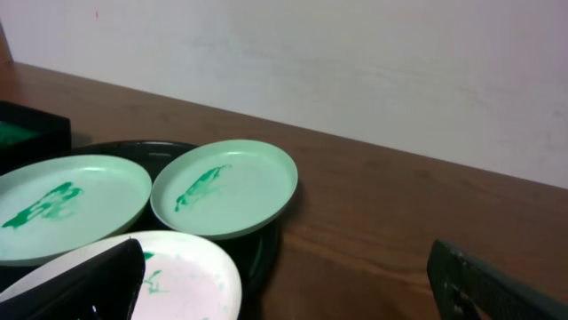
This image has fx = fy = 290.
depth of the pale wall at x=356, y=72
Measure in mm. A rough figure will do.

about 550 millimeters

For this image, determine the depth of pixel x=385, y=169. Measure in mm. A rough figure will do.

about 510 millimeters

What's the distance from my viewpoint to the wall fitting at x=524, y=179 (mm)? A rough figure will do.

I can't see the wall fitting here.

How far from the camera would you say pixel x=315, y=149 is (mm)? A rough figure will do.

about 548 millimeters

